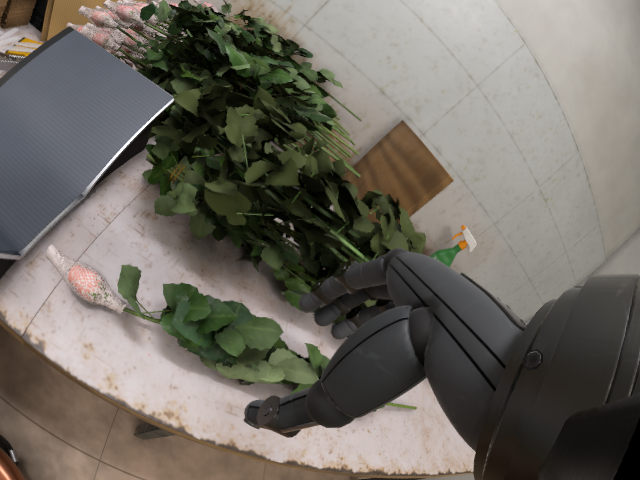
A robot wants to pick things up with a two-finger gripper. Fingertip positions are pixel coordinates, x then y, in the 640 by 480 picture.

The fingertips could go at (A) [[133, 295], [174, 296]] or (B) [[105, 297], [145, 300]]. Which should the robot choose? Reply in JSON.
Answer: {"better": "B", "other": "finger_hits_object"}

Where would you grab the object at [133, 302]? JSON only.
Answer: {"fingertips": [[103, 298], [146, 302]]}

